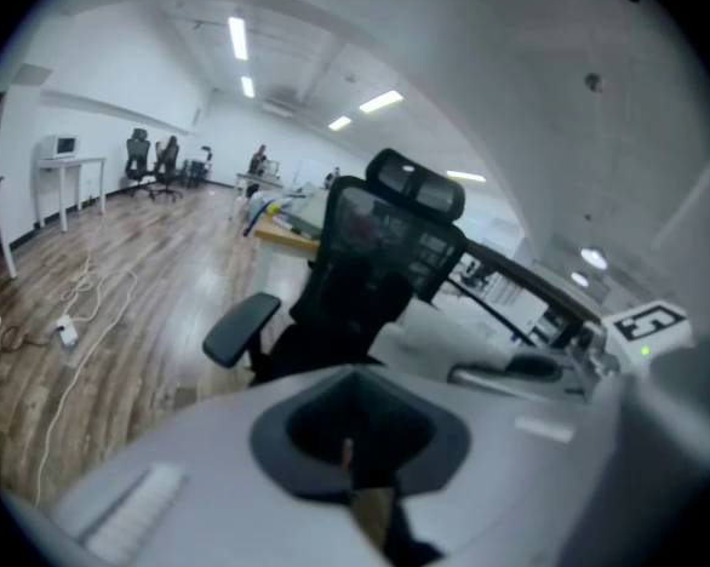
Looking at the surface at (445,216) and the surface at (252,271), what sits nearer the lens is the surface at (445,216).
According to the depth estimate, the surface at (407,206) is five hundred seventy-four millimetres from the camera.
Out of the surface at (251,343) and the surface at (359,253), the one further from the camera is the surface at (359,253).
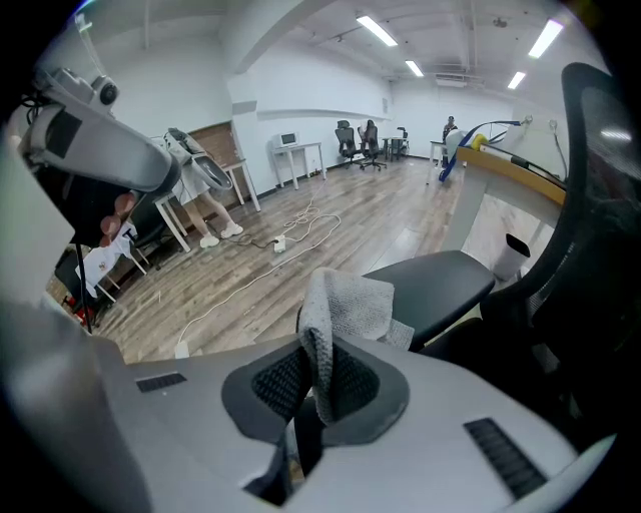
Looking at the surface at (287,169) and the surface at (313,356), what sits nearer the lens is the surface at (313,356).
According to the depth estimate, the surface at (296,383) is seventy-nine millimetres from the camera.
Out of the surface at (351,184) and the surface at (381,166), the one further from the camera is the surface at (381,166).
